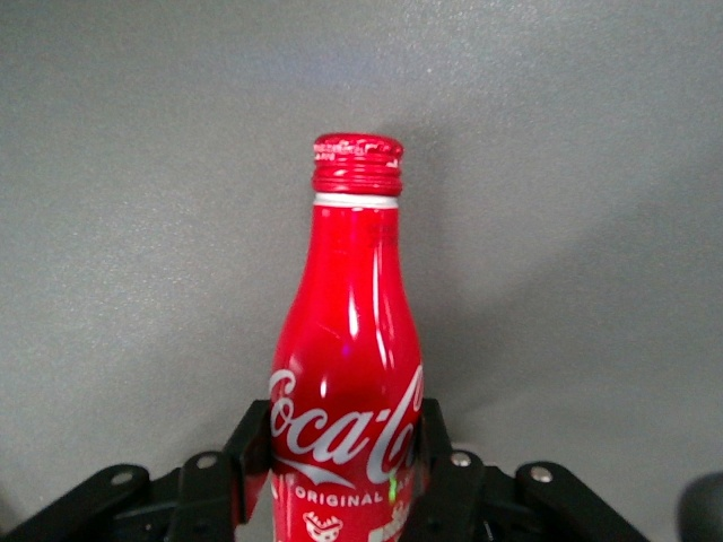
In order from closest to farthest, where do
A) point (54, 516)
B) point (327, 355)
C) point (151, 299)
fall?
point (54, 516) < point (327, 355) < point (151, 299)

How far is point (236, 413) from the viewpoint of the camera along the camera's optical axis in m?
0.179

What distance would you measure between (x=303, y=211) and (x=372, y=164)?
48mm

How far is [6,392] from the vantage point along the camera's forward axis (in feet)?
0.596

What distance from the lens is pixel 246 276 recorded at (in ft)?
0.555

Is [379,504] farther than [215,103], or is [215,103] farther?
[215,103]

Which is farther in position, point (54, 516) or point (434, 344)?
point (434, 344)

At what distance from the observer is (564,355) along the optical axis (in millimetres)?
170

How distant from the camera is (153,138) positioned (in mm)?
162

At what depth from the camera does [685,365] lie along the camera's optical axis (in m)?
0.169

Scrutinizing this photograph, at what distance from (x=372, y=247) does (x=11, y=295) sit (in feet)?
0.504

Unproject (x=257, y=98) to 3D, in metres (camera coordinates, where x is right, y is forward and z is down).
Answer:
(-0.040, 0.158, -0.063)

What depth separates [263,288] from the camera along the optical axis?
17.0 centimetres

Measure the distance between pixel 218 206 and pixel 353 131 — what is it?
0.190 ft

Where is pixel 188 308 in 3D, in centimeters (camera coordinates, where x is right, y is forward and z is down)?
(-7.1, 17.2, 1.5)

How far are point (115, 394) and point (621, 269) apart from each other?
209 millimetres

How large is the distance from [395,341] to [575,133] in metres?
0.101

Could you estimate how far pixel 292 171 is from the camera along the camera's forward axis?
0.531 ft

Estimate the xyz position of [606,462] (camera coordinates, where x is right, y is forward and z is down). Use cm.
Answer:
(9.8, 17.7, 7.9)

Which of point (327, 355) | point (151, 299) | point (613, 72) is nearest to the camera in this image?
point (327, 355)

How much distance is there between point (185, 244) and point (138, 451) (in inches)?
3.65

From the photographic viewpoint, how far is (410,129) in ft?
0.517

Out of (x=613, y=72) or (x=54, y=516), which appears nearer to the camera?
(x=54, y=516)
